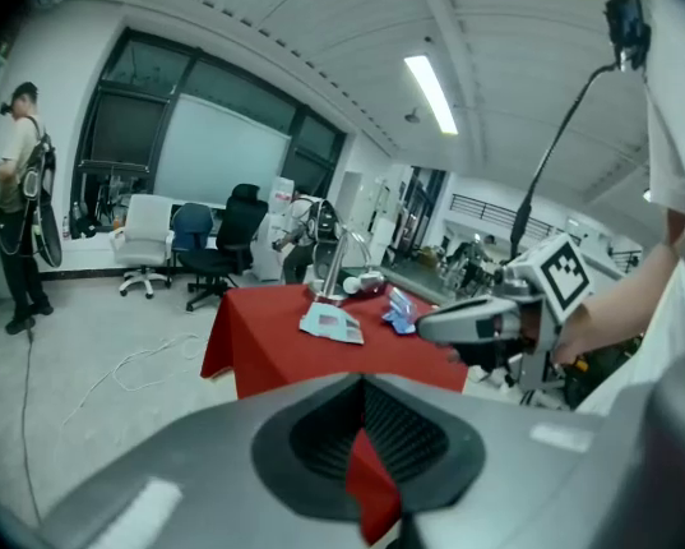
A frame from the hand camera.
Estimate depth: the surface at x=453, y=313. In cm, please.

Around 18.2 centimetres

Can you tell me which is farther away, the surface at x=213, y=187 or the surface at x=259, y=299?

The surface at x=213, y=187

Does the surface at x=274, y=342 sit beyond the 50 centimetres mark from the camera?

No

